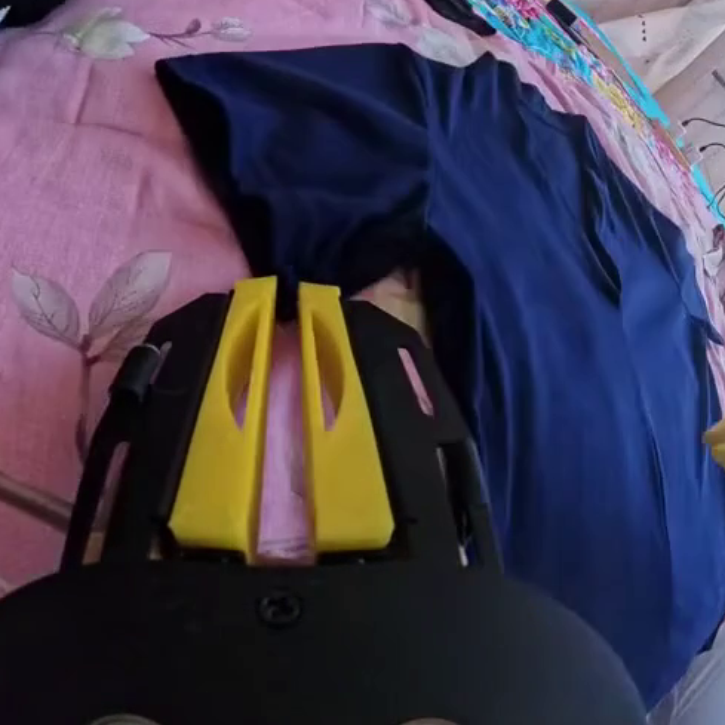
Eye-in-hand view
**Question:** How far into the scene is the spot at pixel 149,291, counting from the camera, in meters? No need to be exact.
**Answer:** About 0.13 m.

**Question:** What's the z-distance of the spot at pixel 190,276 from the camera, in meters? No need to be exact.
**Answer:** About 0.14 m.

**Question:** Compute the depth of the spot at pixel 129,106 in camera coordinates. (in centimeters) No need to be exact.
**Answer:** About 15 cm.

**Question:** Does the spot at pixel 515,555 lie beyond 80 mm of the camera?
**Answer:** Yes.

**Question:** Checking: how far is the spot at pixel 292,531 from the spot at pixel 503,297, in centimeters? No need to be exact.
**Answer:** About 16 cm.

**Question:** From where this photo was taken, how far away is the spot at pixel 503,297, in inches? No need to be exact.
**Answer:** About 9 in.

